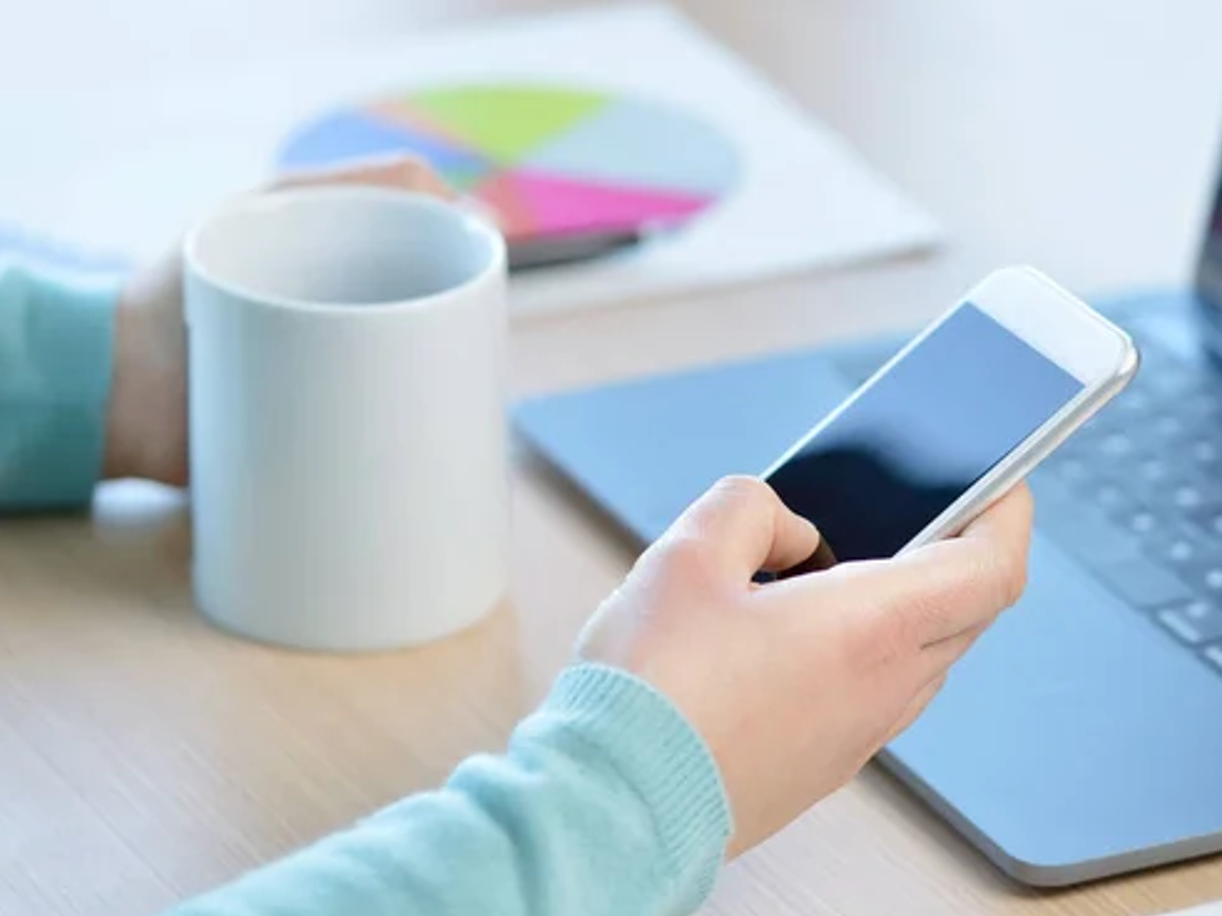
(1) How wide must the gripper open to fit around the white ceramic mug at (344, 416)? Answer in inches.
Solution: 3.0
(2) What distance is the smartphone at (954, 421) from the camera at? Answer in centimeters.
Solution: 86.8
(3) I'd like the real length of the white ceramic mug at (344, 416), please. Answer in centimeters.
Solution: 11.1
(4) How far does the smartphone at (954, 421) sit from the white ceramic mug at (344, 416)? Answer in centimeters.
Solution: 14.6
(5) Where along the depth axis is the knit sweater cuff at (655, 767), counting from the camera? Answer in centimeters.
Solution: 79.9
